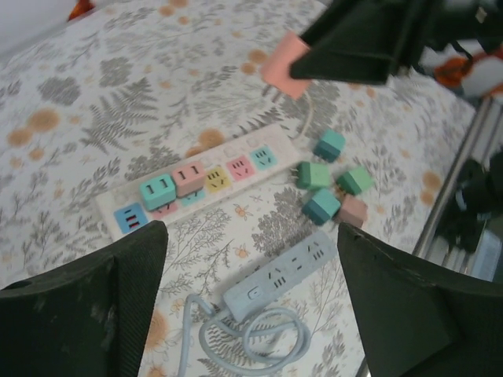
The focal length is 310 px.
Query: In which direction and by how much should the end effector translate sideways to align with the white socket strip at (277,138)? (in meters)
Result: 0.04 meters right
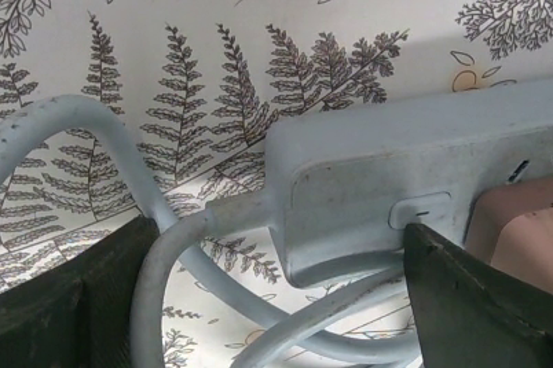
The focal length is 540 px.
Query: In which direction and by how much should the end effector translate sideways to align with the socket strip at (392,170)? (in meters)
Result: 0.03 meters right
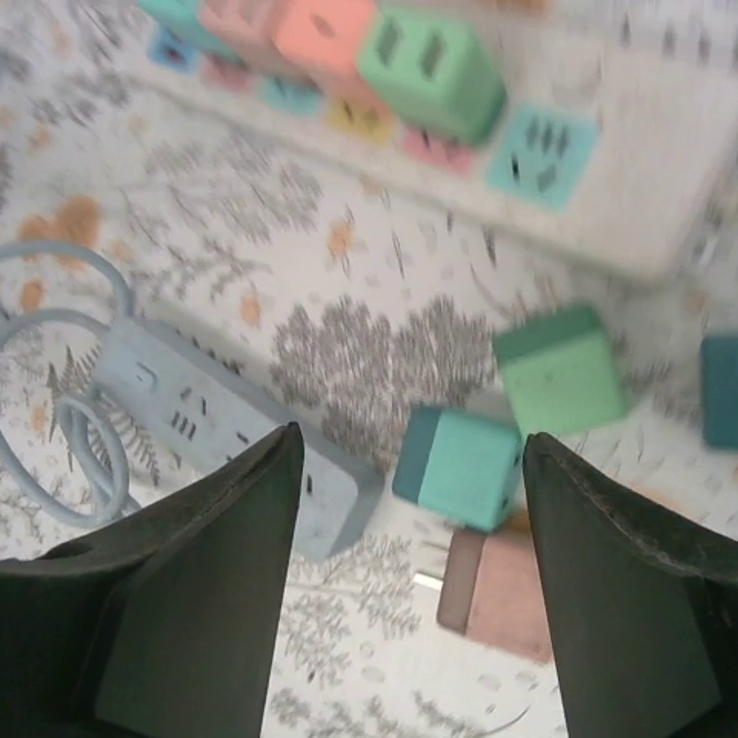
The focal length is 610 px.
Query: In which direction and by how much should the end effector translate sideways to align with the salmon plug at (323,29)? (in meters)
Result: 0.03 meters left
